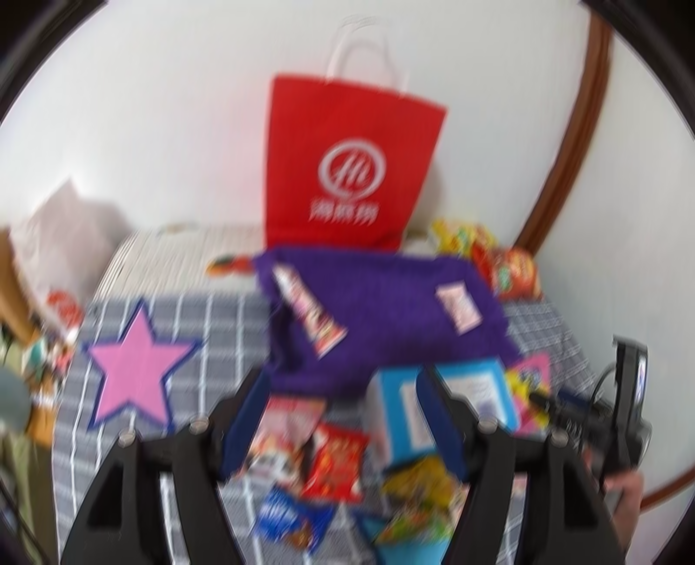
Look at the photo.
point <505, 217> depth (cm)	59.1
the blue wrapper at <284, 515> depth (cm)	16.7
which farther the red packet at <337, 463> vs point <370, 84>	point <370, 84>
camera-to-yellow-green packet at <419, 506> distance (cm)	17.4
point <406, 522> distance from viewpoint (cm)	16.0
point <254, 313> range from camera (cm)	32.2
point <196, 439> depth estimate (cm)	6.3
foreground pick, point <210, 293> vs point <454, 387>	point <454, 387>
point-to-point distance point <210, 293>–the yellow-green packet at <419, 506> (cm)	34.2
